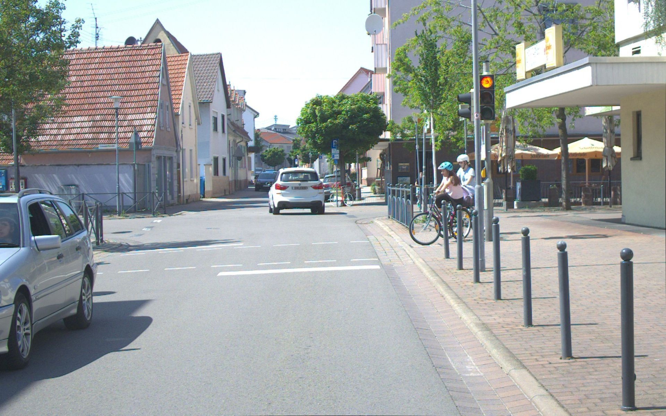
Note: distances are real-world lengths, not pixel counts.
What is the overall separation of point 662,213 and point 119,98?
1401 inches

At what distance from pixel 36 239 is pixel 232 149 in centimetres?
6758

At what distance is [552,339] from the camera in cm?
1018

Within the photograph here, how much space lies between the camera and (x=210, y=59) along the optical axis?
75901mm

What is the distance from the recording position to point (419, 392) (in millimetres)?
8241

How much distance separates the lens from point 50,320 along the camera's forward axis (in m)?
10.4

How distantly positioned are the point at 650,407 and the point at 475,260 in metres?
10.4

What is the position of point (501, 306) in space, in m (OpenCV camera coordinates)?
(1.78, 1.07, 12.40)

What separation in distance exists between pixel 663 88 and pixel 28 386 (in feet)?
53.4

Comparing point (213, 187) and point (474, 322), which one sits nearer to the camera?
point (474, 322)

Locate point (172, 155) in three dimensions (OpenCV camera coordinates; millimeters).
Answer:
(-7383, -2240, 55486)

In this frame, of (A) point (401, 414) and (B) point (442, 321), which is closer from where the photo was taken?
(A) point (401, 414)

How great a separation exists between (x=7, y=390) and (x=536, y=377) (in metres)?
3.83

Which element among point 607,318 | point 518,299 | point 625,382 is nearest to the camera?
point 625,382

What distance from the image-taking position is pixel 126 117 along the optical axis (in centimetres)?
5407

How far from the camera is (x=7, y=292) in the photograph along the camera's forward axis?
30.2ft

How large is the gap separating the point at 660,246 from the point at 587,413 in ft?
38.3

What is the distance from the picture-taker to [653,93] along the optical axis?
944 inches

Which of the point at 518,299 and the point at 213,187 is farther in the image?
the point at 213,187

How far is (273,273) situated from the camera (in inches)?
692

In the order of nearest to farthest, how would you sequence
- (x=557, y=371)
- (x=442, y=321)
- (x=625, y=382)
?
1. (x=625, y=382)
2. (x=557, y=371)
3. (x=442, y=321)

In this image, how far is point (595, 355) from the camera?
9.42 meters

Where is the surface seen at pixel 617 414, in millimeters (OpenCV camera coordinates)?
(1759, 1285, 7297)
